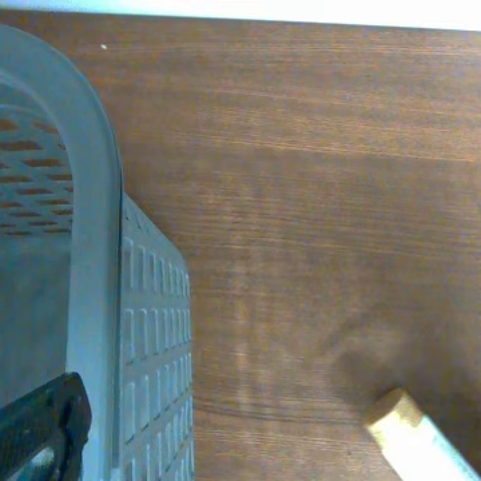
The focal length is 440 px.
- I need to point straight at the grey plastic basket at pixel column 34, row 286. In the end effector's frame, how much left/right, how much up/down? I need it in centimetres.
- 27.0 cm left, 15.7 cm down
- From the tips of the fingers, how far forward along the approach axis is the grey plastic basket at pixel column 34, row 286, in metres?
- Approximately 0.294 m
